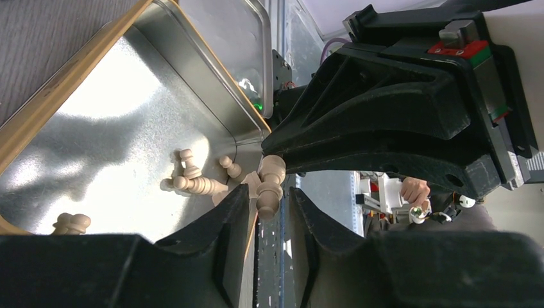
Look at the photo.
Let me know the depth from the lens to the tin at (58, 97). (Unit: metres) 0.137 metres
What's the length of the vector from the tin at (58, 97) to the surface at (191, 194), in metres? 0.153 metres
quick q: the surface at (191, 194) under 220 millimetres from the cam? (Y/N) N
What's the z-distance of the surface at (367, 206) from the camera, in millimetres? 865 millimetres
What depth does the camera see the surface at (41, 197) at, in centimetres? 16.7 centimetres
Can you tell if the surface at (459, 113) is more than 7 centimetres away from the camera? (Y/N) Y
